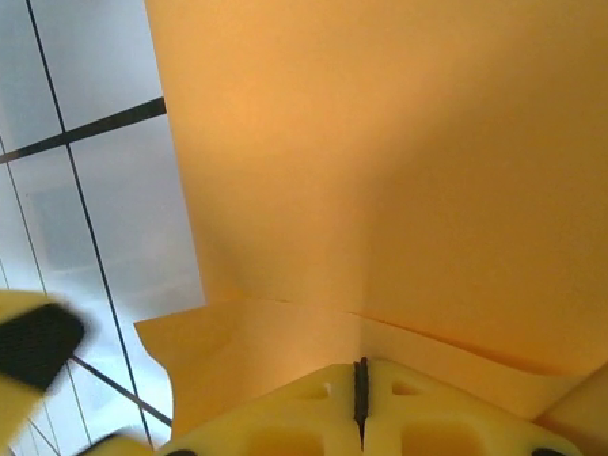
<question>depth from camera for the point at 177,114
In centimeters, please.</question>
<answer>12.2 cm or so.</answer>
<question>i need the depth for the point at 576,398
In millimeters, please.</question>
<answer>That's 65 mm.</answer>
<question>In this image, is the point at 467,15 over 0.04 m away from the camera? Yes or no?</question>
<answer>yes</answer>
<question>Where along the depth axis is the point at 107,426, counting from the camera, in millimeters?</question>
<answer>I'd say 259 mm.</answer>
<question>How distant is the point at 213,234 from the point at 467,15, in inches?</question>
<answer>About 3.1 in.</answer>
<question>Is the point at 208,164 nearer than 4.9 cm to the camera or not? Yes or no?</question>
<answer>no</answer>
